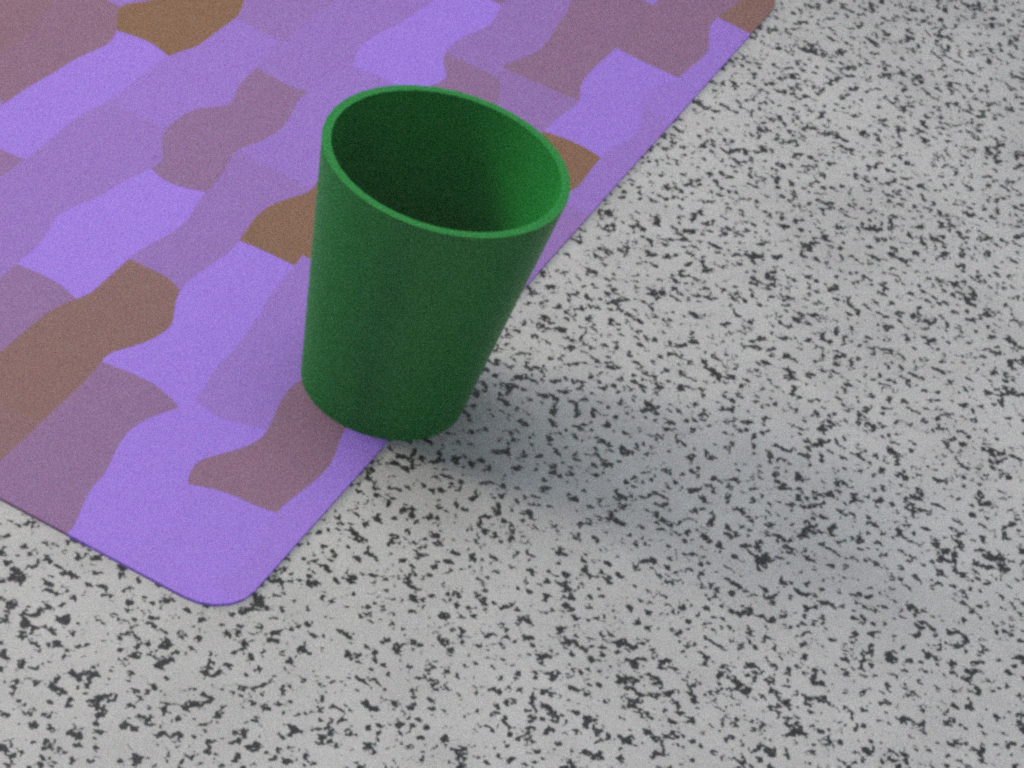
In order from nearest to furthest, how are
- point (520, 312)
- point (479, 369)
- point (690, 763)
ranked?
point (690, 763), point (479, 369), point (520, 312)

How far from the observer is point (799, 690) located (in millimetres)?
837

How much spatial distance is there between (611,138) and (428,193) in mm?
181

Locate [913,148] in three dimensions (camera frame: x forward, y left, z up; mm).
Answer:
(1110, -169, 99)

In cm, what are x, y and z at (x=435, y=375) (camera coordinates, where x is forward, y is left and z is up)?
(85.9, 2.5, 0.3)

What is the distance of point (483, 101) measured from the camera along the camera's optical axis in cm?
87.3

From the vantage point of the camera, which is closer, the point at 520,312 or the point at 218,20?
the point at 520,312

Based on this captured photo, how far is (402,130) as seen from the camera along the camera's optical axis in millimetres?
875

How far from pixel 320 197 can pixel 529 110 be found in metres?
0.233

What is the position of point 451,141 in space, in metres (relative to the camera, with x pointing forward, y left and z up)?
(0.880, 0.020, 0.081)

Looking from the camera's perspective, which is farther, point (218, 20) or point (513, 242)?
point (218, 20)

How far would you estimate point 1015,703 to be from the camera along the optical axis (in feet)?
2.814

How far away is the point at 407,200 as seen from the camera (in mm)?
891

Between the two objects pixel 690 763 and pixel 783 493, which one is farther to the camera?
pixel 783 493

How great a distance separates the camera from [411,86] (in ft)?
2.853

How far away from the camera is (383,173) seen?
882mm

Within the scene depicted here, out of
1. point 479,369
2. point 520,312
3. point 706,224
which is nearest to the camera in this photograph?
point 479,369

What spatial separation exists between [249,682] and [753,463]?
22.2cm

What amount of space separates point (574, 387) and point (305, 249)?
11.0cm

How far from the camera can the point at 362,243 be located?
824 millimetres

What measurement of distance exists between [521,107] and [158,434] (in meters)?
0.267

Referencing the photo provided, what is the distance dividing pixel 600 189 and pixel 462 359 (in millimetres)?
187

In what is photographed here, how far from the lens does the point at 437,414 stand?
877 millimetres
